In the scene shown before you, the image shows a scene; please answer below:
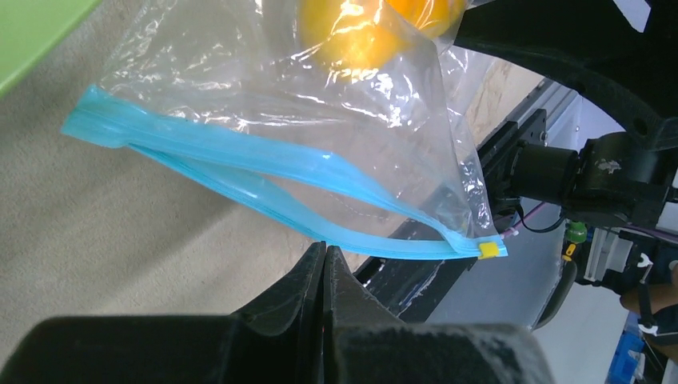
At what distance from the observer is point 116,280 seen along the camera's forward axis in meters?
0.144

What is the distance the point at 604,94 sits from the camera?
5.64 inches

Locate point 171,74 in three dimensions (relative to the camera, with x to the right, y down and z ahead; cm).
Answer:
(-6.9, -4.8, 13.8)

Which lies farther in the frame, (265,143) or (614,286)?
(614,286)

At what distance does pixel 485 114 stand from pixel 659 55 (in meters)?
0.226

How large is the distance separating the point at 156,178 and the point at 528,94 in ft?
1.448

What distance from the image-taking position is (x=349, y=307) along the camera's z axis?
0.080m

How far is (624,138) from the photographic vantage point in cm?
32.4

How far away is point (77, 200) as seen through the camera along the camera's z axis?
12.8 centimetres

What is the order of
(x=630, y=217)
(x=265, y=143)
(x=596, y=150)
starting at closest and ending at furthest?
(x=265, y=143) → (x=630, y=217) → (x=596, y=150)

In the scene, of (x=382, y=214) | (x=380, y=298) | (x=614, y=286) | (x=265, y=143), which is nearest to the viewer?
(x=265, y=143)

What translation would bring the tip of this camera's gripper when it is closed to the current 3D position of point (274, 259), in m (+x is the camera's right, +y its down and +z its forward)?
(-0.033, 0.015, 0.055)

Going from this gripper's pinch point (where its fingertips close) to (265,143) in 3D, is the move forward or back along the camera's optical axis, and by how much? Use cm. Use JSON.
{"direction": "forward", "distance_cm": 2.3}

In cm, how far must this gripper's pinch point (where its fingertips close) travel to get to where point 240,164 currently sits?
5.5

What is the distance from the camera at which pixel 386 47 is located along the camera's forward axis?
185 mm

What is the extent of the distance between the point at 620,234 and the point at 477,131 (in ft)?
3.731

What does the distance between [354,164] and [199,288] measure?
115 millimetres

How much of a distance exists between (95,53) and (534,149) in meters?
0.404

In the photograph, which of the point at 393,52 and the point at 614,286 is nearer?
the point at 393,52

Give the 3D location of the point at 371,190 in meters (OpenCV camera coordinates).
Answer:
(0.018, -0.002, 0.226)

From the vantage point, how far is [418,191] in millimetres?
271

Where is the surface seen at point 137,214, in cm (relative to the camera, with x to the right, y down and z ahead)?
(-8.6, 0.9, 14.4)

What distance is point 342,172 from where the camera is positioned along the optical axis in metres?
0.205

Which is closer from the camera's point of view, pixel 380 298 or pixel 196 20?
pixel 196 20

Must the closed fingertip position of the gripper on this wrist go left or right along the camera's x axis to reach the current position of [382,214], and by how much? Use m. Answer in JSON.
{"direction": "right", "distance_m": 0.037}

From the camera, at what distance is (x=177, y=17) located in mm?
134

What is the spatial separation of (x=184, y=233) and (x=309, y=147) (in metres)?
0.077
